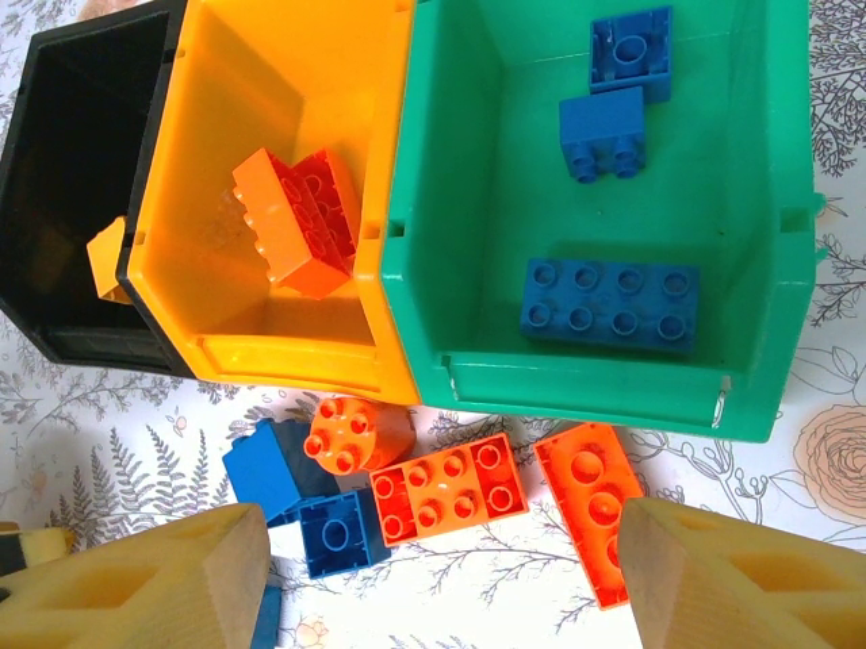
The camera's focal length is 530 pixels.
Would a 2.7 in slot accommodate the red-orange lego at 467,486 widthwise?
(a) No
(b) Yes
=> b
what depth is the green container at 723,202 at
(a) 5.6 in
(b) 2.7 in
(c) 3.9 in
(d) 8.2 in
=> d
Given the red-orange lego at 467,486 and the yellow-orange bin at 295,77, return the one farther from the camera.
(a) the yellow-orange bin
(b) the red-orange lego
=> a
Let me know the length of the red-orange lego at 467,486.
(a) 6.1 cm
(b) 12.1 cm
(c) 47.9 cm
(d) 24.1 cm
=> a
